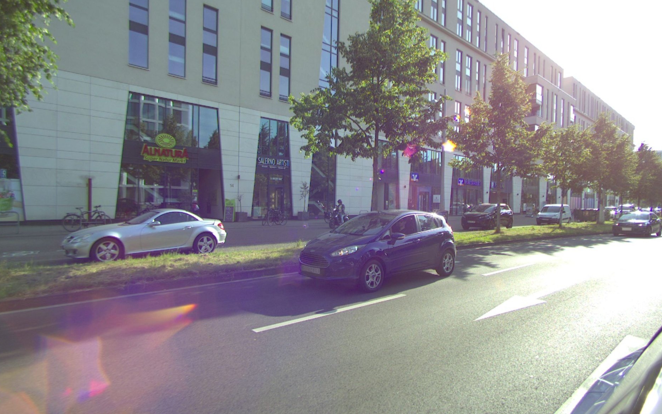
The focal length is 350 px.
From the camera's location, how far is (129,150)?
18.9m

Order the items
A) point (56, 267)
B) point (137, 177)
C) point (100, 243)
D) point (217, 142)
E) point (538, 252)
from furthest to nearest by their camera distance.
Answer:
1. point (217, 142)
2. point (137, 177)
3. point (538, 252)
4. point (100, 243)
5. point (56, 267)

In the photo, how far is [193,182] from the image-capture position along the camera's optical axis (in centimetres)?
2118

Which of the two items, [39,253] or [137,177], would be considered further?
[137,177]

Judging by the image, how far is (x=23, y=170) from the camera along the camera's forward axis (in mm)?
15899

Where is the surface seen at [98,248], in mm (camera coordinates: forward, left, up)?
(8500, 5672, -975)

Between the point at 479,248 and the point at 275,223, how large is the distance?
12314 millimetres

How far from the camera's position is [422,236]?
733 cm

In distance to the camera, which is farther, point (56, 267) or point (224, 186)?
point (224, 186)

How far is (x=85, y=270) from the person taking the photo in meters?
6.89

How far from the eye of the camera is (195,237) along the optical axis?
996cm

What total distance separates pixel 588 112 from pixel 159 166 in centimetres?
8163

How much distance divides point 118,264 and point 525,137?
62.2 feet

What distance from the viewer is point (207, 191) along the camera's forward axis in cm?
2526

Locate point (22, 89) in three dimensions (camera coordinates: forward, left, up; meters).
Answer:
(5.80, 5.16, 1.90)

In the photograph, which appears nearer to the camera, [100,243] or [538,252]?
[100,243]

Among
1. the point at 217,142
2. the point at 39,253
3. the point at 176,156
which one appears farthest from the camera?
the point at 217,142

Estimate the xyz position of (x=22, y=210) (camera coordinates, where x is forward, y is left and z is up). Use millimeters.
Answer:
(16076, 14269, -157)

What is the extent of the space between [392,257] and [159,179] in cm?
2042

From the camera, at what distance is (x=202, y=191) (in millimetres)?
25976

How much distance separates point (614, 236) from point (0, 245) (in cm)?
2747

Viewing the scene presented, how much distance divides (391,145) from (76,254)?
32.9 ft

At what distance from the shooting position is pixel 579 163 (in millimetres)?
24326
